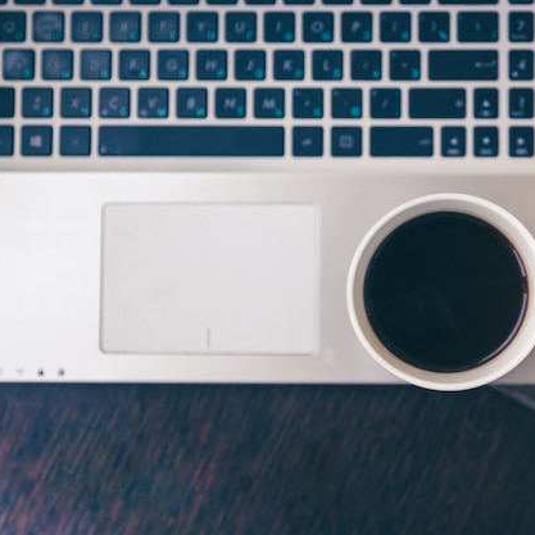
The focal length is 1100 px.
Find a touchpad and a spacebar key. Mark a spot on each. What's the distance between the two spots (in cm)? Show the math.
Touchpad: pixel (208, 279), depth ≈ 51.8 cm
Spacebar key: pixel (191, 141), depth ≈ 51.6 cm
Offset in the image plane ≈ 6.5 cm
Depth offset = 51.8 - 51.6 = 0.2 cm
Distance = √(offset in the image plane² + depth offset²) = √(6.5² + 0.2²) = 6.5 cm
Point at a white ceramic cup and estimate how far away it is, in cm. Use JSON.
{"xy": [527, 322], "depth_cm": 48.8}
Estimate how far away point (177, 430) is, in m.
0.551
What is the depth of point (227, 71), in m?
0.516
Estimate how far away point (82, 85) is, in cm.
51.6
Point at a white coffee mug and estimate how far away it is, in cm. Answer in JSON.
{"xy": [461, 294], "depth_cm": 51.3}
